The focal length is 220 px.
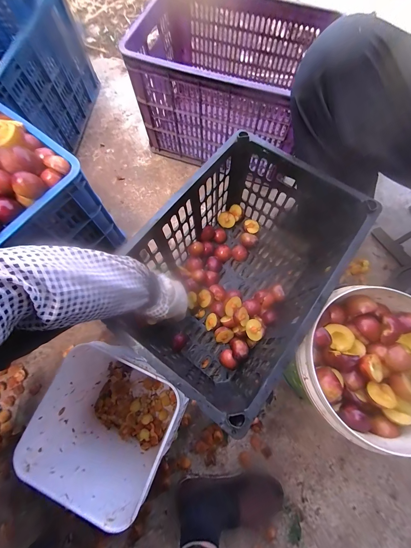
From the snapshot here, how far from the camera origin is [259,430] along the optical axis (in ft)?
1.813

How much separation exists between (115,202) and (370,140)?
734 mm

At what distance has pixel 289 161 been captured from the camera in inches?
18.75

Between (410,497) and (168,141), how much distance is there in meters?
1.197

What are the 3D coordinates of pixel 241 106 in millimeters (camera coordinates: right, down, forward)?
(95, -445, 591)

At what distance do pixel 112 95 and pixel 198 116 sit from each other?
552 millimetres

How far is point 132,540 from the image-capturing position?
1.641ft

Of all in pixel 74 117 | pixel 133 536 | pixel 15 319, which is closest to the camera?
pixel 15 319

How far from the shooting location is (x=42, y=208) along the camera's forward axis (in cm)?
43.0

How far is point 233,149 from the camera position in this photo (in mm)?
493

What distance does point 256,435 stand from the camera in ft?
1.801

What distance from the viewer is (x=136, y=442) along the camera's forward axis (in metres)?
0.535

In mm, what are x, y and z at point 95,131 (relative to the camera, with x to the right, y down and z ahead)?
(-437, -565, 883)

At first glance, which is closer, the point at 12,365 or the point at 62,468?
the point at 62,468

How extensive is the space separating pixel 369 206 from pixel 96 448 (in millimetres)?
732

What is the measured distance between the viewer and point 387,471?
1.745ft

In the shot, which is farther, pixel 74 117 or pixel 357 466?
pixel 74 117

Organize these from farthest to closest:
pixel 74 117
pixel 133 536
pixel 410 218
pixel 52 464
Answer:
pixel 74 117 → pixel 410 218 → pixel 133 536 → pixel 52 464

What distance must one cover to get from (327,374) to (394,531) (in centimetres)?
46.8

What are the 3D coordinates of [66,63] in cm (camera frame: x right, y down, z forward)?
(-44.9, -68.2, 72.1)

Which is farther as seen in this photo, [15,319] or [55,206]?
[55,206]

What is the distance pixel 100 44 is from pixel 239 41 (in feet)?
2.594

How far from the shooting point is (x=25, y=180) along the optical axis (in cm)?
39.9
